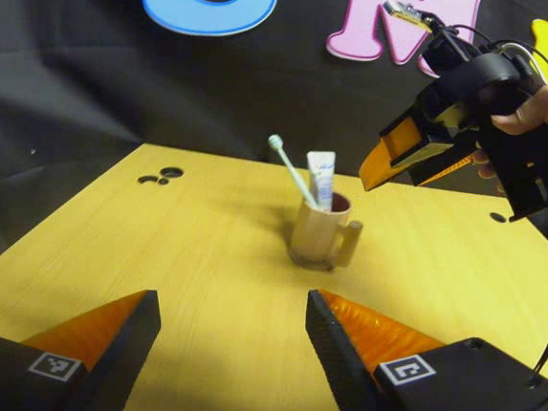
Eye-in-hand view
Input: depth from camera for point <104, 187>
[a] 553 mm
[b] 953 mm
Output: a
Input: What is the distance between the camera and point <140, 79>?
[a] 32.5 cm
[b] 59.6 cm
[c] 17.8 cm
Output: b
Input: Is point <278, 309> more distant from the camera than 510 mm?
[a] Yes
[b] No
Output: b
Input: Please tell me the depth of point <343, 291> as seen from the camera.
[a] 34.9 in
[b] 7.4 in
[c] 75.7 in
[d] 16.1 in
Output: d
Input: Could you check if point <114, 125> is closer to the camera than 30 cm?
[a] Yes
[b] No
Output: b
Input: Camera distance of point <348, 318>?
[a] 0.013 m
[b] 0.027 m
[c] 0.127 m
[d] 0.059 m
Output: c
